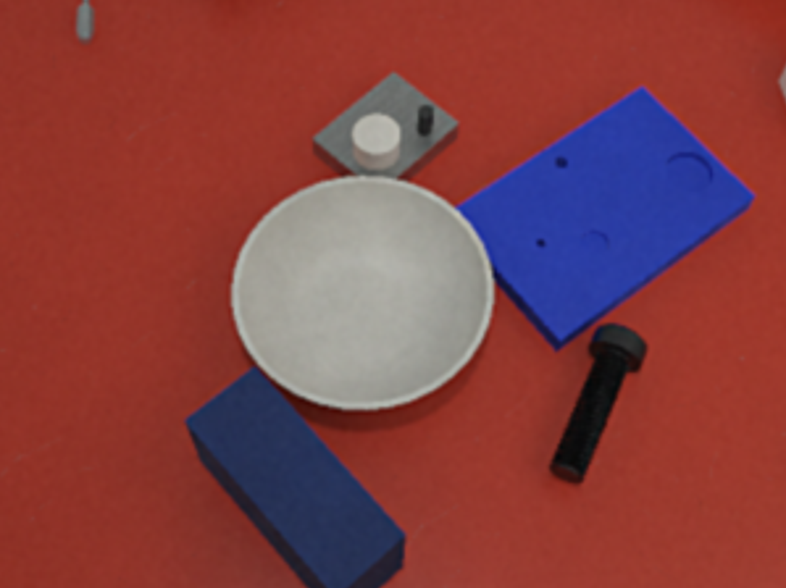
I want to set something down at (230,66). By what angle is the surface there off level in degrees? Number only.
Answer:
0
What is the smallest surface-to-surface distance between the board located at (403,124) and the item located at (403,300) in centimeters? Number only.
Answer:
1.4
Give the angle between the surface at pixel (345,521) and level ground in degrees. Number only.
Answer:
0
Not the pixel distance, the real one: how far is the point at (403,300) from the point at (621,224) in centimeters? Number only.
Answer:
13.3
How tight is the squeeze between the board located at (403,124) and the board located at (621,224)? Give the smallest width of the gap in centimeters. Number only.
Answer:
3.6
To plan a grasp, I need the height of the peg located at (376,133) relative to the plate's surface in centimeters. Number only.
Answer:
1.7
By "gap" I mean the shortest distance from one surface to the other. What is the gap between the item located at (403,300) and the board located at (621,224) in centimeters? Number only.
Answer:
1.5
